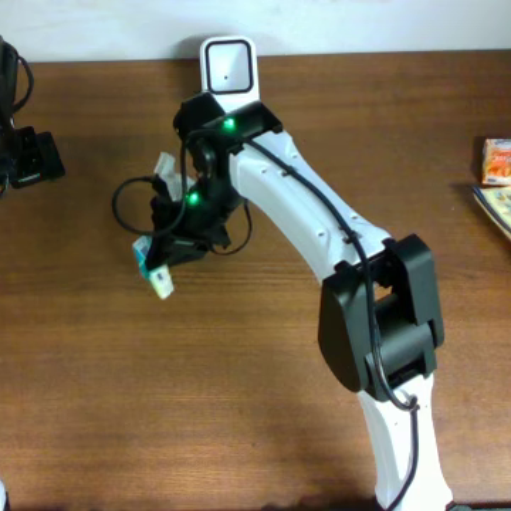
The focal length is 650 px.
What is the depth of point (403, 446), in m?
0.612
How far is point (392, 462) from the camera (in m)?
0.627
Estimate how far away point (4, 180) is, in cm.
81.0
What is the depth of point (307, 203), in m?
0.582
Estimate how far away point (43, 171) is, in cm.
81.8
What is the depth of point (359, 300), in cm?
52.0
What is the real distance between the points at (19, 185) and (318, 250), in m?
0.425
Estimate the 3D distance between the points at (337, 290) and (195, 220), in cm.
27.9
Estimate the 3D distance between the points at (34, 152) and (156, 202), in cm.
17.5
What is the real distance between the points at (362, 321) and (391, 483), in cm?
22.7
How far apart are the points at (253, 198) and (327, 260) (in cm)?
13.1
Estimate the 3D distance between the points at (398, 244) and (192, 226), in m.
0.287
